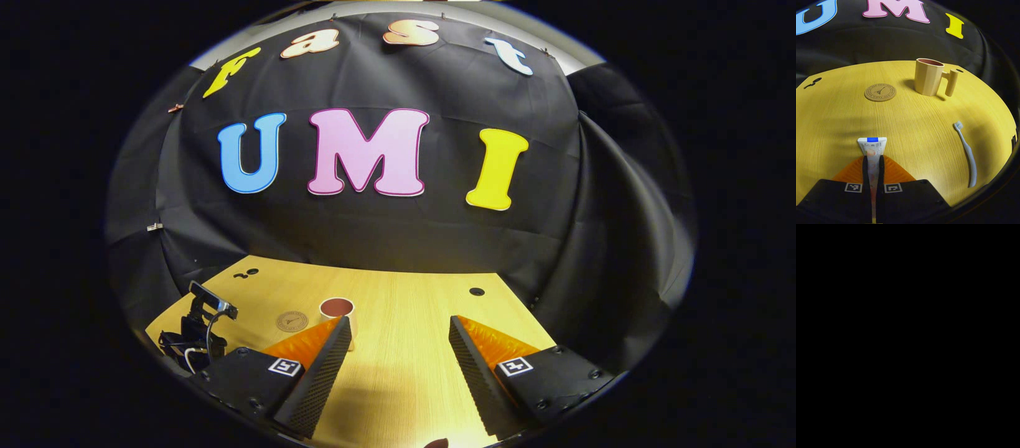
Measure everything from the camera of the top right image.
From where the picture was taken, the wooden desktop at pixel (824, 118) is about 177mm away.
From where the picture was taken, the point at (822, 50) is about 266mm away.
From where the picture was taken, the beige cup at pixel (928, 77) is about 230mm away.
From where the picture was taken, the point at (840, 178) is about 60mm away.
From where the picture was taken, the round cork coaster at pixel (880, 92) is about 267mm away.
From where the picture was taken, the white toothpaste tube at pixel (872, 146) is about 132mm away.
